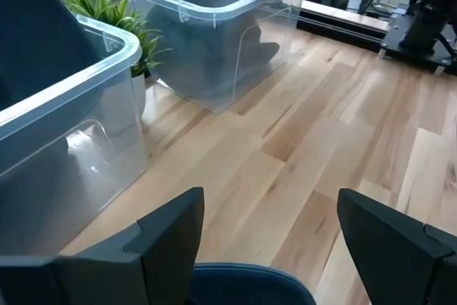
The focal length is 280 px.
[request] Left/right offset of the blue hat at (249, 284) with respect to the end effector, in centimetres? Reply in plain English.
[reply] It comes to 1.1 centimeters to the left.
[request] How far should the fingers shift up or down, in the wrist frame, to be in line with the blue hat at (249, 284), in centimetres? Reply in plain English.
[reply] It's 10.2 centimeters down.
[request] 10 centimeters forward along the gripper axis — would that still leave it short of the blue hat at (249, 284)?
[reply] No
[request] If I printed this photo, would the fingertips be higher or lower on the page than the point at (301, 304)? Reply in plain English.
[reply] In the photo, the fingertips appear higher than the point at (301, 304).
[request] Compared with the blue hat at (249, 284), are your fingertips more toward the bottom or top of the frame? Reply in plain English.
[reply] The fingertips are nearer the top of the frame than the blue hat at (249, 284).
